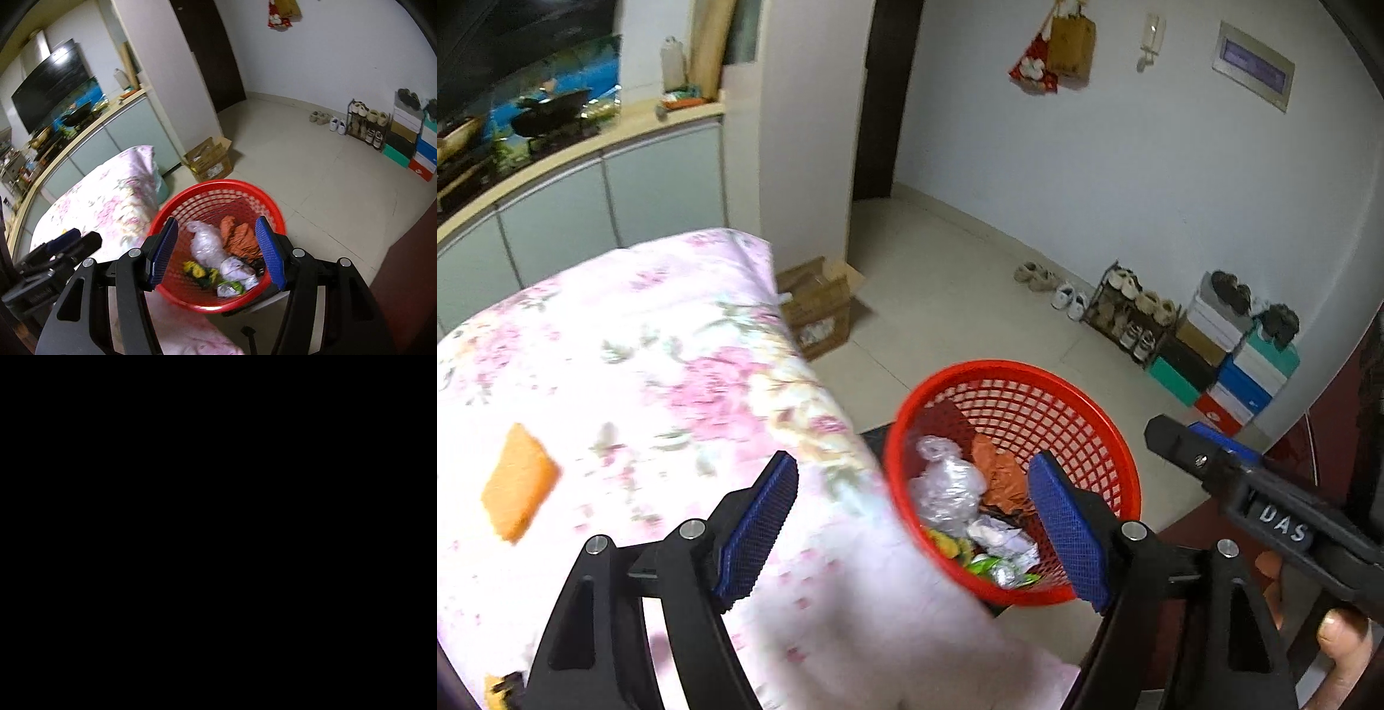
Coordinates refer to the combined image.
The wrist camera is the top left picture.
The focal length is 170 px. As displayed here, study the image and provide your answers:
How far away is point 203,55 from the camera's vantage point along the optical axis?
5.356 ft

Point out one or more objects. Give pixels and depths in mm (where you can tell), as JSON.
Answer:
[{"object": "cardboard box", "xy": [210, 159], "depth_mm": 1110}, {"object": "shoe rack", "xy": [366, 125]}]

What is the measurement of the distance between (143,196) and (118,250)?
0.15 metres

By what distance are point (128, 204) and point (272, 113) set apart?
1.84 meters

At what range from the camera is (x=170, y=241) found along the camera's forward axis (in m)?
0.10

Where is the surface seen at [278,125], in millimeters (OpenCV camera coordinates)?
(614, -534, 1526)

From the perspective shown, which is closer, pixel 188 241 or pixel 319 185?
pixel 188 241

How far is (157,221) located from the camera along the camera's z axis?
0.26 metres

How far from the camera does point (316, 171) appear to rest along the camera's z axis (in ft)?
3.35

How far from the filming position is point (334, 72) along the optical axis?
1.02 metres

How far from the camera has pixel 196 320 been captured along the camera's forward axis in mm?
171

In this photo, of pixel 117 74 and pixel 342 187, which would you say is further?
pixel 117 74

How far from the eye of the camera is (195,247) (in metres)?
0.29

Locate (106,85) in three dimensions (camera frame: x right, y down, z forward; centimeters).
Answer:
(-108.2, -91.5, 118.9)

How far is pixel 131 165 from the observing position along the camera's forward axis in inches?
16.23

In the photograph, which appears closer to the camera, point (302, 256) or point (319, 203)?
point (302, 256)

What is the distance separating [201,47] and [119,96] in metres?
1.12

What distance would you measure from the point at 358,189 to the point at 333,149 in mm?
412
